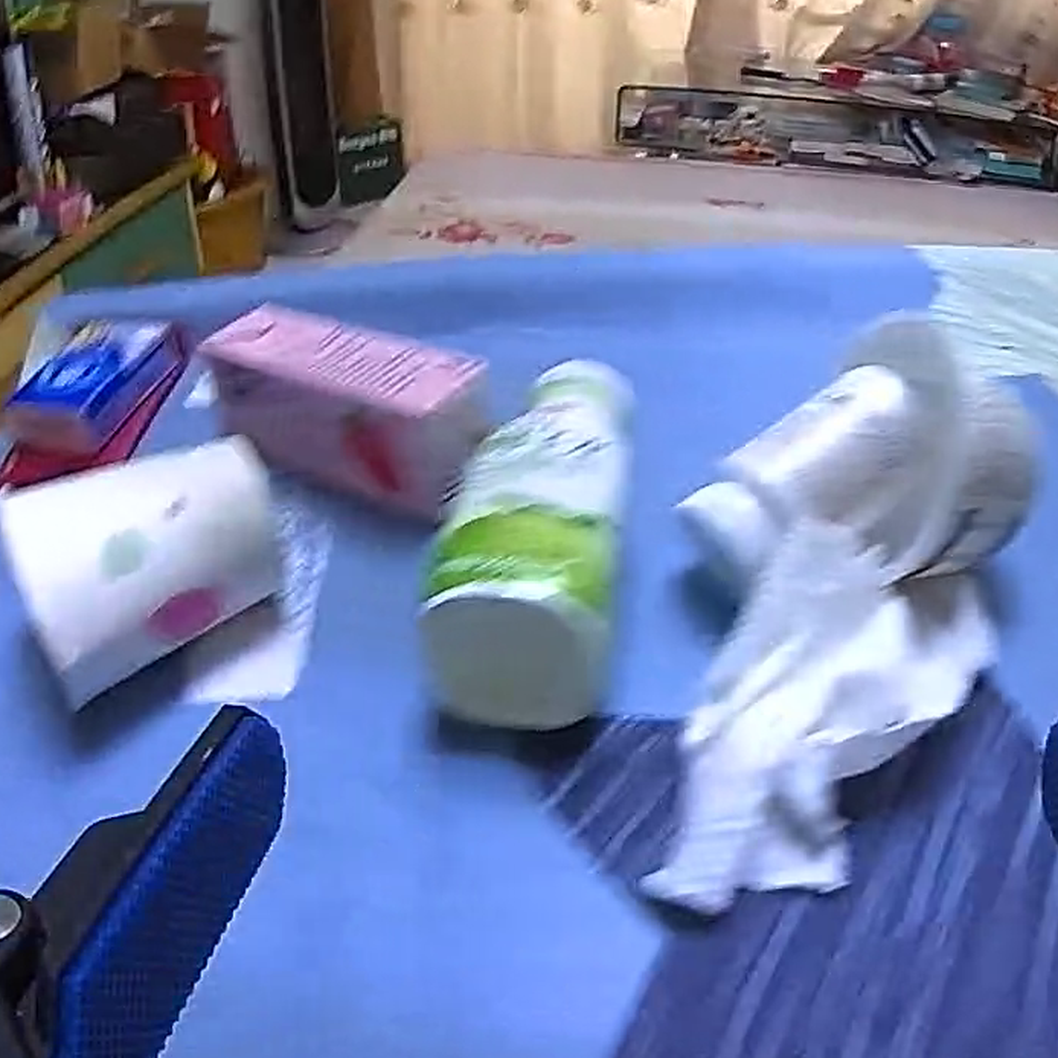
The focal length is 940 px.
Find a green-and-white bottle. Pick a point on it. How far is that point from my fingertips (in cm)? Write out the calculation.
Where the fingertips would meet: pixel (652, 708), depth ≈ 13.1 cm
Green-and-white bottle: pixel (532, 543), depth ≈ 24.1 cm
Ahead = object depth - fingertip depth = 24.1 - 13.1 = 11.0 cm
Right of the fingertips ≈ -3.1 cm
Down from the fingertips ≈ -1.4 cm
Total distance = √(ahead² + right² + down²) = √(11.0² + (-3.1)² + (-1.4)²) = 11.5 cm
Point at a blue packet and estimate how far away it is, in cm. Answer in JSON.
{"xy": [95, 381], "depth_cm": 35.2}
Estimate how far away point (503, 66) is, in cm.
269.8
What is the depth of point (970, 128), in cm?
241.2
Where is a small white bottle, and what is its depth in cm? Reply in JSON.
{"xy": [781, 474], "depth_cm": 28.9}
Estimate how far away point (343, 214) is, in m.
2.492
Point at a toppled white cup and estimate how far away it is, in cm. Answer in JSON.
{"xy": [141, 564], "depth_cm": 23.9}
